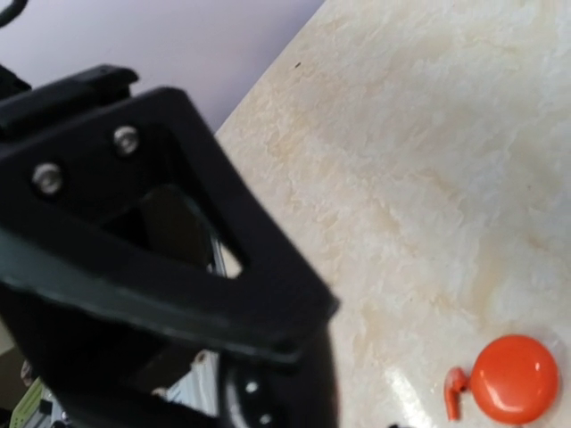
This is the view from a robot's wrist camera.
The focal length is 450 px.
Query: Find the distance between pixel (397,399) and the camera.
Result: 0.283m.
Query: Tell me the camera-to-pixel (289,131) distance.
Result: 0.564m.
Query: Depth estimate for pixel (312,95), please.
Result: 0.563m.
